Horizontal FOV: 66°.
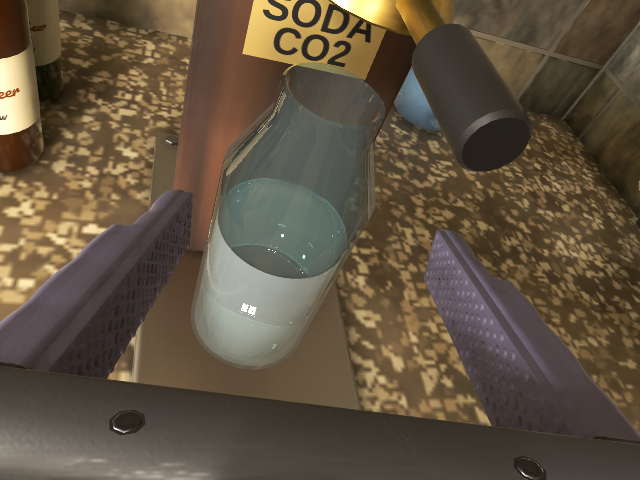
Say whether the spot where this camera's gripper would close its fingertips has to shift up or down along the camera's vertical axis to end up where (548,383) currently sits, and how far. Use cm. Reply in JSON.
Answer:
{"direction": "down", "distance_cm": 3.5}

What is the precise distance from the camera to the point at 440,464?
70 mm

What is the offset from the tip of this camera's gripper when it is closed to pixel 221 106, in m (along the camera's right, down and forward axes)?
(-0.053, -0.074, 0.070)

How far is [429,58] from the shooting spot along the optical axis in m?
0.126

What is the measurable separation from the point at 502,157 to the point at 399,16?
72mm

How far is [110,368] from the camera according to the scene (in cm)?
12.6

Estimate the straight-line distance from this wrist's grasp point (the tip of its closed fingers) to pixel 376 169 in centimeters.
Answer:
34.2

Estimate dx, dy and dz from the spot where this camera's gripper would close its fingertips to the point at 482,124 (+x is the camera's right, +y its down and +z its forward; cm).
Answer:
(3.8, -2.4, -10.2)

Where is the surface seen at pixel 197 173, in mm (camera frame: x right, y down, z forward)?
(-78, -42, 313)

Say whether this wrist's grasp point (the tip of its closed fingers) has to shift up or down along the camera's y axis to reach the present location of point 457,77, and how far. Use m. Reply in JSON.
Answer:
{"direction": "up", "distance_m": 0.037}

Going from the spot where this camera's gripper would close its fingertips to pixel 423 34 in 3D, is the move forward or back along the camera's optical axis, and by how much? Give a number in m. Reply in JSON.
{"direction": "back", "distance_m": 0.070}

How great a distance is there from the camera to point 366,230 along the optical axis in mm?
467

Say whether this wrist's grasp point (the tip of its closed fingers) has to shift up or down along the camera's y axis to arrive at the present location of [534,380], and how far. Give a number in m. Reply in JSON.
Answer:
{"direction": "down", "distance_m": 0.034}

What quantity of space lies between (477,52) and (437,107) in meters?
0.017

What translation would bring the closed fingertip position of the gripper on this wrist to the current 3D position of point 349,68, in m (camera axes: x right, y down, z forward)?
(0.019, -0.093, 0.063)

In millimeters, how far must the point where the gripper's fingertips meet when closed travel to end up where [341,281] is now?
212

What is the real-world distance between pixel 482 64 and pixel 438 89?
0.037 feet

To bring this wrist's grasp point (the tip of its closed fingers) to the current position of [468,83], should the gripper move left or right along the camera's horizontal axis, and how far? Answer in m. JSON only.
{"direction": "right", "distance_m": 0.037}

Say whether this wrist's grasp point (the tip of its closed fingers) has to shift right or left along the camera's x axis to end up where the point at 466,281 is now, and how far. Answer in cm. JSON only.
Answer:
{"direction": "right", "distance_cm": 5.2}

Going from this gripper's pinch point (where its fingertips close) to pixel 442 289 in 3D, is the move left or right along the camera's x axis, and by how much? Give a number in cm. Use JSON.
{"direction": "right", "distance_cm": 5.0}
